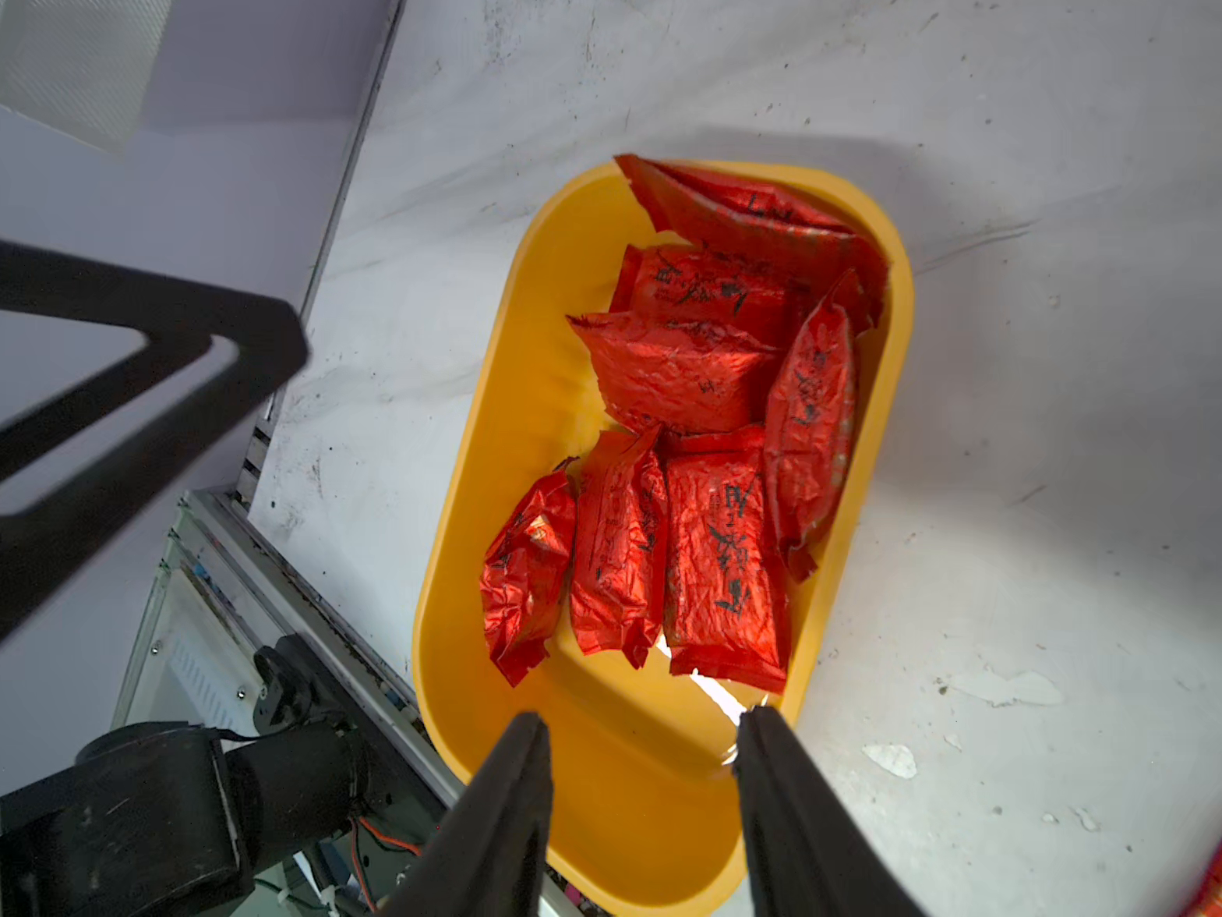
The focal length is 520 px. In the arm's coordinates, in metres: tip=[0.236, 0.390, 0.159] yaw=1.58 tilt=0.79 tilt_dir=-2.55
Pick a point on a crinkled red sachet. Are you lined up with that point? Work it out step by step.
Crinkled red sachet: at (625, 502)
Where the gripper would land if lowered straight down: (798, 631)
Gap right in the picture ≈ -0.064 m
Gap up in the picture ≈ 0.047 m
Picture right, in the arm's axes = (cos(yaw), sin(yaw)) = (cos(1.58), sin(1.58)) = (-0.009, 1.000)
Picture up, in the arm's axes = (-sin(yaw), cos(yaw)) = (-1.000, -0.009)
Move = gap right × picture right + gap up × picture up = -0.064 × (-0.009, 1.000) + 0.047 × (-1.000, -0.009) = (-0.046, -0.064) m
Target = tip + move = (0.236, 0.390) + (-0.046, -0.064) = (0.190, 0.326) m
Distance to move = √((-0.046)² + (-0.064)²) = 0.079 m
Lined up (within 0.02 m)? 0.079 ≥ 0.02, so no
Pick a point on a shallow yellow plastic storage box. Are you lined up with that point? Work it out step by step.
Shallow yellow plastic storage box: at (645, 827)
Where the gripper would land if lowered straight down: (798, 631)
Gap right in the picture ≈ -0.060 m
Gap up in the picture ≈ -0.071 m
Picture right, in the arm's axes = (cos(yaw), sin(yaw)) = (cos(1.58), sin(1.58)) = (-0.009, 1.000)
Picture up, in the arm's axes = (-sin(yaw), cos(yaw)) = (-1.000, -0.009)
Move = gap right × picture right + gap up × picture up = -0.060 × (-0.009, 1.000) + (-0.071) × (-1.000, -0.009) = (0.072, -0.059) m
Target = tip + move = (0.236, 0.390) + (0.072, -0.059) = (0.308, 0.331) m
Distance to move = √(0.072² + (-0.059)²) = 0.093 m
Lined up (within 0.02 m)? 0.093 ≥ 0.02, so no
